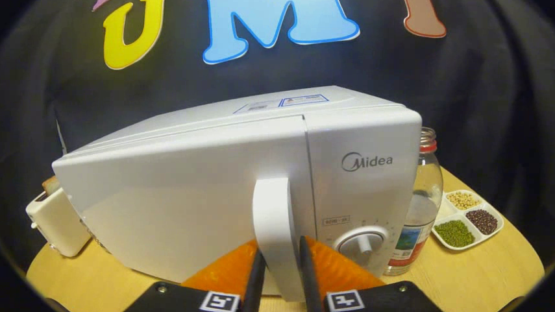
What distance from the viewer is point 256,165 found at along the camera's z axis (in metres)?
0.12

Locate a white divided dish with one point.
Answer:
[468, 220]

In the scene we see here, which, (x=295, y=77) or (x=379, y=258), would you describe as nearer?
(x=379, y=258)

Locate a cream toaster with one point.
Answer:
(56, 224)

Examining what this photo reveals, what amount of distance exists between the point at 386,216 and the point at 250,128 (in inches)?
4.38

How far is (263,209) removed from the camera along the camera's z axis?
0.11 m

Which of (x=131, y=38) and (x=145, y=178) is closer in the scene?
(x=145, y=178)

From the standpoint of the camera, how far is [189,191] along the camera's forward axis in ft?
0.42

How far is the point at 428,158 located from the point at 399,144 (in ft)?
0.27

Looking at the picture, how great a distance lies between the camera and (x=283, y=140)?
0.11m

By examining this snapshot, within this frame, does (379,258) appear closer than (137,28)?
Yes

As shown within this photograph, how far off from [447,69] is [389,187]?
479 mm

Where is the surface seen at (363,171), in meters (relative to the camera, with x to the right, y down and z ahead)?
(0.049, 0.010, 0.113)

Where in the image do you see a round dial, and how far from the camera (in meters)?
[363, 243], 0.129 meters

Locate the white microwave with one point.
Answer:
[228, 186]

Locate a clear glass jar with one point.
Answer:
(420, 205)

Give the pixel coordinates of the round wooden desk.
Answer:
[475,283]

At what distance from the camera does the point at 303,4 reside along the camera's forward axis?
0.35 m

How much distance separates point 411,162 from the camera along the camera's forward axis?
109mm

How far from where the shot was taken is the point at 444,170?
40.6cm

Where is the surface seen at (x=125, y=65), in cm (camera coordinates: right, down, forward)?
(-45.8, -30.9, 45.7)

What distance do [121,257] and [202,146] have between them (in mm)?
263

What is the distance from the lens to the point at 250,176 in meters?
0.12
